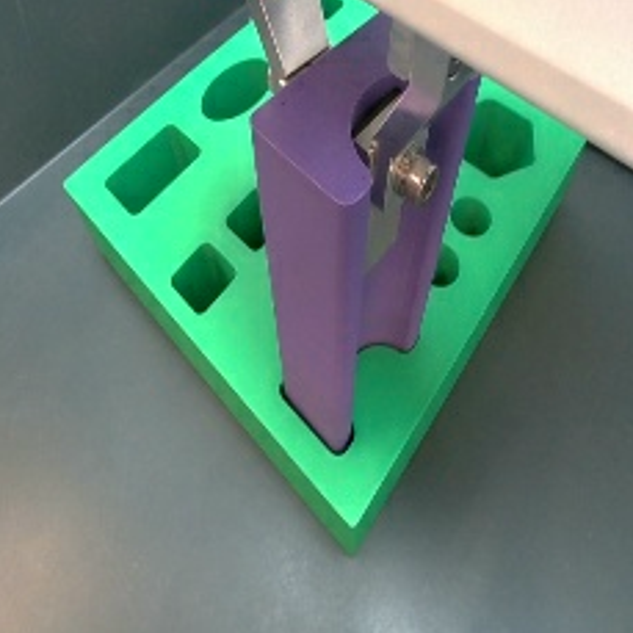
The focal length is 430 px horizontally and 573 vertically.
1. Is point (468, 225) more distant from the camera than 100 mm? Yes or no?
Yes
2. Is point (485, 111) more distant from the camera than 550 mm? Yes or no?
No
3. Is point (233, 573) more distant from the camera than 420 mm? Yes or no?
No
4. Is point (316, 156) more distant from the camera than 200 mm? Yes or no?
No
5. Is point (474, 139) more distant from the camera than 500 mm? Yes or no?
No
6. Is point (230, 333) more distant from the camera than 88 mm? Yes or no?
Yes
